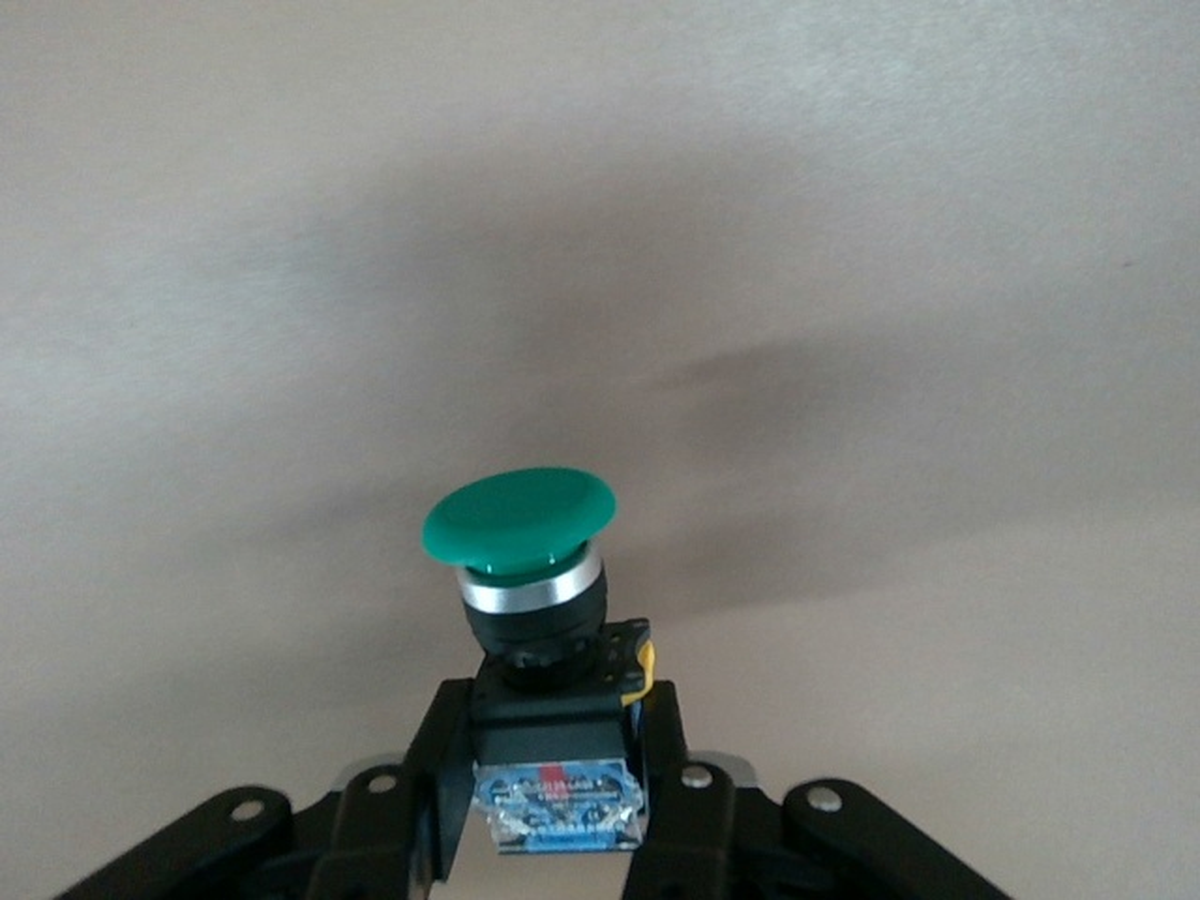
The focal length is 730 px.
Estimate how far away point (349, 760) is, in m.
0.270
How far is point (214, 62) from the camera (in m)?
0.176
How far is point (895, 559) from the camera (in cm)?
20.7
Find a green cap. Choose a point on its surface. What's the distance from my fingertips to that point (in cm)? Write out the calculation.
Where the fingertips would meet: pixel (556, 717), depth ≈ 16.4 cm
Green cap: pixel (514, 524), depth ≈ 14.3 cm
Ahead = object depth - fingertip depth = 14.3 - 16.4 = -2.1 cm
Right of the fingertips ≈ -0.7 cm
Down from the fingertips ≈ -4.6 cm
Straight-line distance = √(ahead² + right² + down²) = √((-2.1)² + (-0.7)² + (-4.6)²) = 5.1 cm
